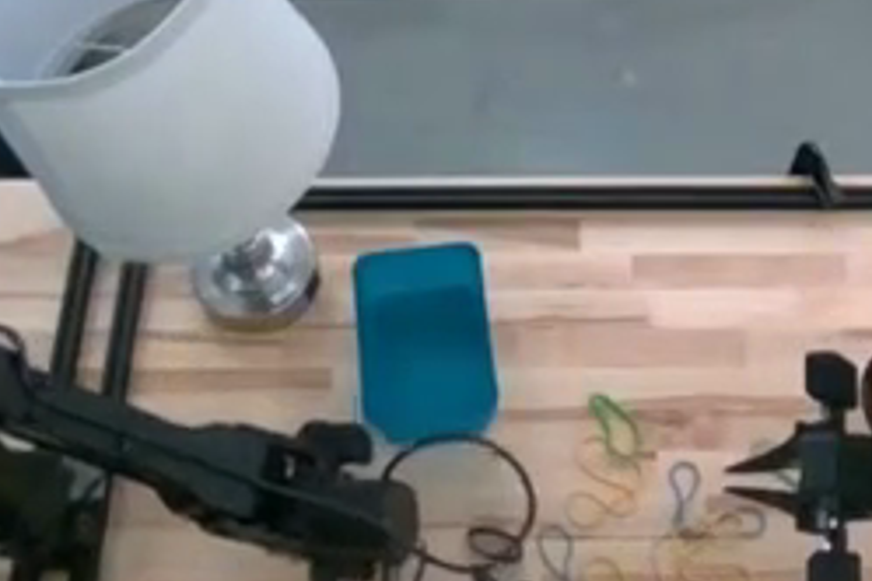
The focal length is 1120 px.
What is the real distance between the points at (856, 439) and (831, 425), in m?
0.06
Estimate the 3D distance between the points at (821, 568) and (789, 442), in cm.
9.7
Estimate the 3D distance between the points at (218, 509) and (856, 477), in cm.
44.1
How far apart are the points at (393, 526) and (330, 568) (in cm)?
13.7
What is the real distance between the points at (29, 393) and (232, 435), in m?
0.14
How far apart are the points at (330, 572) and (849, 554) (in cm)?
41.7
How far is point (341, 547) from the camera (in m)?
0.82
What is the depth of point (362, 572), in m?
0.95
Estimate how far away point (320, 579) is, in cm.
94.0
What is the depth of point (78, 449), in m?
0.72
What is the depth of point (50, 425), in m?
0.70
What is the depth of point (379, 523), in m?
0.81
